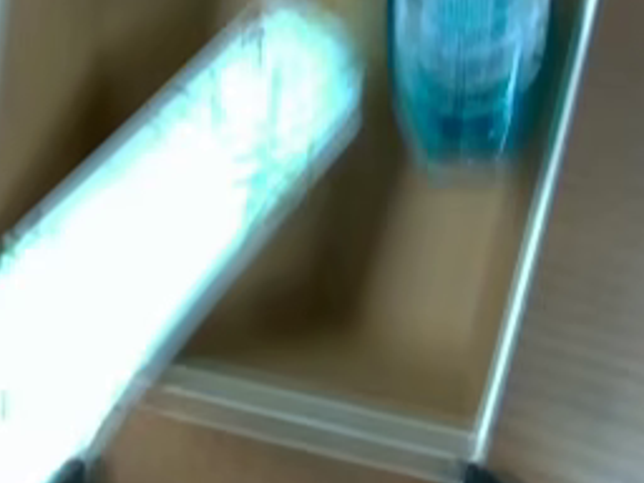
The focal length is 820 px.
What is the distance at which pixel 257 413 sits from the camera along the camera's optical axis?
0.38m

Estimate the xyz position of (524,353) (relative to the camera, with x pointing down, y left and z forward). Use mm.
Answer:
(48, -87, 357)

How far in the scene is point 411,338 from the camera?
0.36m

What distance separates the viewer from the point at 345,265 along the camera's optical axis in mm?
359

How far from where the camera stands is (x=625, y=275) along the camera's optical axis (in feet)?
1.13

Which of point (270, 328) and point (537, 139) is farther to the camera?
point (270, 328)

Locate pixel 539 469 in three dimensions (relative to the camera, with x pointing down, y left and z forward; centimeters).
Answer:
(10.0, -9.6, 36.8)

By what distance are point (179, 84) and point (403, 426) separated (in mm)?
181

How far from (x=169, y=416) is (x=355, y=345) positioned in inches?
3.79

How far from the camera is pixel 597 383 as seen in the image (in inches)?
13.99

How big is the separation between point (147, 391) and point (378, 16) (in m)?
0.20

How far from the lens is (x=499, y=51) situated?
250 mm

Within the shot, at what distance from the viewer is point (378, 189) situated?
35.0 centimetres

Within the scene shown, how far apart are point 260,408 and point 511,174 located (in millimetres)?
155

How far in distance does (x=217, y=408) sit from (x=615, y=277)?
18.6 centimetres

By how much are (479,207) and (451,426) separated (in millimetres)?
99

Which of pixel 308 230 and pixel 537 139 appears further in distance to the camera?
pixel 308 230

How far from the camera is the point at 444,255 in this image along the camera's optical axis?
13.87 inches

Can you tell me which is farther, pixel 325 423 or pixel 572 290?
pixel 325 423

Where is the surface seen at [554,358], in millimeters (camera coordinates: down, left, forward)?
(50, -99, 356)

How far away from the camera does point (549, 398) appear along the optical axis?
36.0 centimetres
